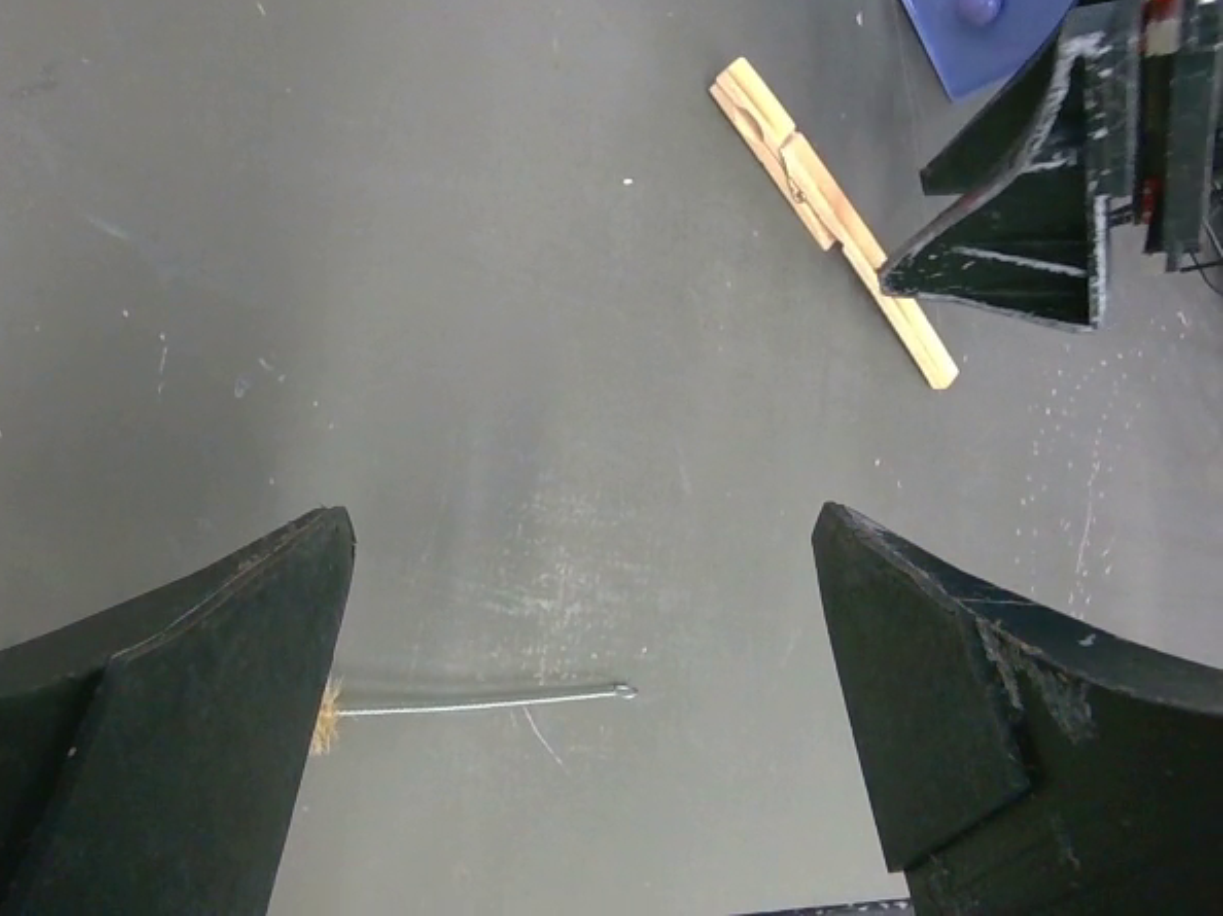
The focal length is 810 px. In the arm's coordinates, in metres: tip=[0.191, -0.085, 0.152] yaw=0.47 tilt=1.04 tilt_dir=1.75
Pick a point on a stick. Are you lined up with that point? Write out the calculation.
Stick: pixel (832, 215)
Where the gripper would land if it went straight down: (408, 520)
Gap right in the picture ≈ 0.177 m
Gap up in the picture ≈ 0.129 m
Picture right, in the arm's axes = (cos(yaw), sin(yaw)) = (cos(0.47), sin(0.47)) = (0.892, 0.453)
Picture up, in the arm's axes = (-sin(yaw), cos(yaw)) = (-0.453, 0.892)
Move = gap right * picture right + gap up * picture up = 0.177 * (0.892, 0.453) + 0.129 * (-0.453, 0.892) = (0.099, 0.195) m
Goal = tip + move = (0.191, -0.085) + (0.099, 0.195) = (0.290, 0.110) m
Length of the move = sqrt(0.099^2 + 0.195^2) = 0.219 m
Lined up (within 0.02 m)? 0.219 >= 0.02, so no
